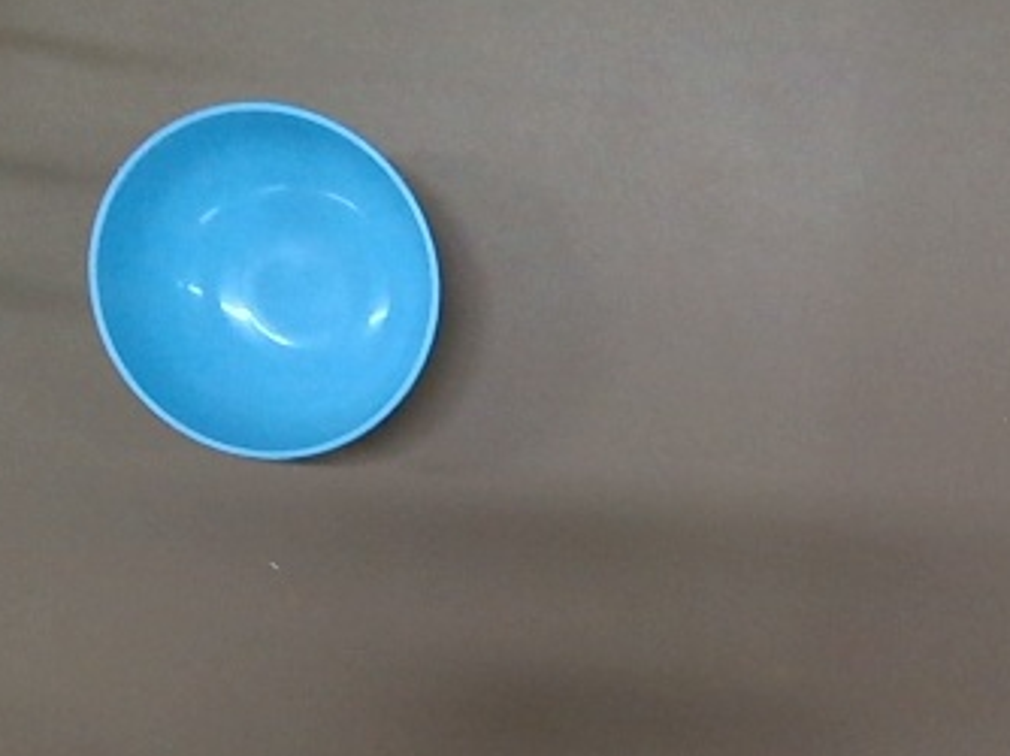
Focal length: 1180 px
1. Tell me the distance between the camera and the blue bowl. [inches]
19 inches
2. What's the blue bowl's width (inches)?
5 inches
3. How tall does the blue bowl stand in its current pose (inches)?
2 inches
